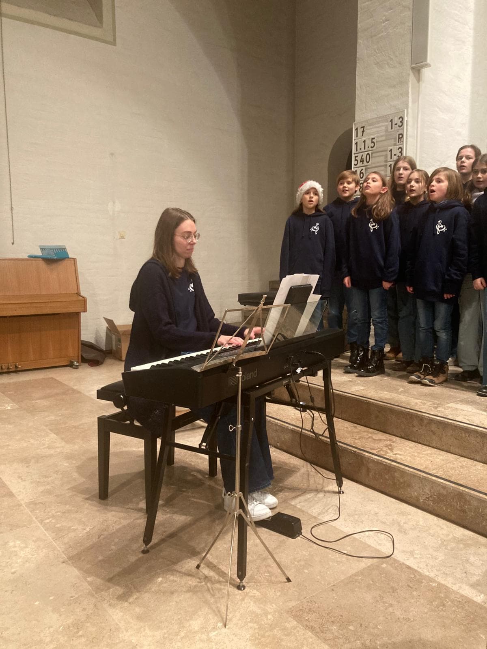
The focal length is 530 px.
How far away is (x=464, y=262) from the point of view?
3502mm

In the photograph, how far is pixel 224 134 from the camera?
7195 mm

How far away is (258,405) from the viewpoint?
2443 millimetres

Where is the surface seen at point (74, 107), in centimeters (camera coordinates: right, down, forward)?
(-186, -239, 588)

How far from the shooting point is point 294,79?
25.7 ft

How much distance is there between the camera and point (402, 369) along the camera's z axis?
398cm

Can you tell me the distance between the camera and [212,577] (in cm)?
193

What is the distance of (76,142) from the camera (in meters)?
5.93

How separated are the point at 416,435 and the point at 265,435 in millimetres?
967

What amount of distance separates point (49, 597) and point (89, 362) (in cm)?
402

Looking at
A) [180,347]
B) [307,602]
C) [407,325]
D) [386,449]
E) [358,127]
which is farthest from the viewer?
[358,127]

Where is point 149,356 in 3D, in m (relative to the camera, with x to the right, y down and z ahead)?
(-0.44, 0.15, 2.51)

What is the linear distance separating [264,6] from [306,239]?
4913mm

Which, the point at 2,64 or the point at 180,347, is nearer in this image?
the point at 180,347

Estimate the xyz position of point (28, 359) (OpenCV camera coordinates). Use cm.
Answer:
(-215, 35, 534)

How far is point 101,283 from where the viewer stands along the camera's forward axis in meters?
6.30

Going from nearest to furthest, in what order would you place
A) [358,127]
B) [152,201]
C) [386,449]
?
[386,449] < [358,127] < [152,201]

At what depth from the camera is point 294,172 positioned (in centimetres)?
800

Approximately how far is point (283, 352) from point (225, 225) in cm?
547

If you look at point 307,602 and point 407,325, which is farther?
point 407,325

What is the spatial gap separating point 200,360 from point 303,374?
524mm

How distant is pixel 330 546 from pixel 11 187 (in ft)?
16.3

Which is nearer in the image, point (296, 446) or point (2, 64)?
point (296, 446)
